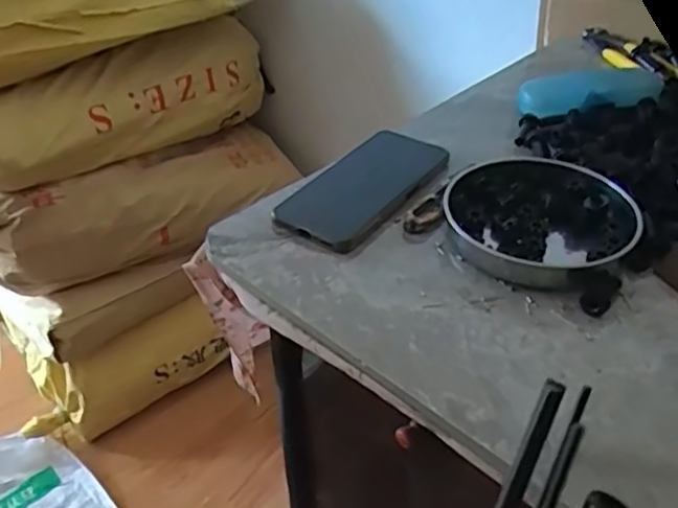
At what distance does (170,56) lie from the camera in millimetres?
1209

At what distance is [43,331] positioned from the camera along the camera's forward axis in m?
1.189

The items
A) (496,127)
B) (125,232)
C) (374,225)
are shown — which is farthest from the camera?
(125,232)

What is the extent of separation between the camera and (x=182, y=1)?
115.9 centimetres

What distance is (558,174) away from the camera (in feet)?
1.765

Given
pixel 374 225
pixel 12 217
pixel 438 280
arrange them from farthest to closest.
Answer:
1. pixel 12 217
2. pixel 374 225
3. pixel 438 280

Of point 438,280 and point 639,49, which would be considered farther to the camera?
point 639,49

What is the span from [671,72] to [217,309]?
22.70 inches

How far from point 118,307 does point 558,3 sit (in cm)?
93.7

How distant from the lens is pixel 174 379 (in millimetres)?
1366

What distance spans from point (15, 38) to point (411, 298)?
2.893 ft

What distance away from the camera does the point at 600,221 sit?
505 mm

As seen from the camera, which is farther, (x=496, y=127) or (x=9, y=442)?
(x=9, y=442)

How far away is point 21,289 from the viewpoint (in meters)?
1.148

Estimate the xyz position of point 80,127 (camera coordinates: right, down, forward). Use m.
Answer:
(-0.439, -0.216, 1.091)

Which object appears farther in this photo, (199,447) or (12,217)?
(199,447)

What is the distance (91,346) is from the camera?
3.999 feet

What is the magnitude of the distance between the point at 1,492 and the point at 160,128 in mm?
770

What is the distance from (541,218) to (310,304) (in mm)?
204

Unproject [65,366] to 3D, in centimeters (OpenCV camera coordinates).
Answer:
(-51.4, 21.1, 121.0)

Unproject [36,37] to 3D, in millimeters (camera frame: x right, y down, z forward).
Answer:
(-484, -347, 1028)

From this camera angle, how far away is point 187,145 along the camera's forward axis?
4.437ft

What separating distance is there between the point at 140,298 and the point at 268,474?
0.428 metres
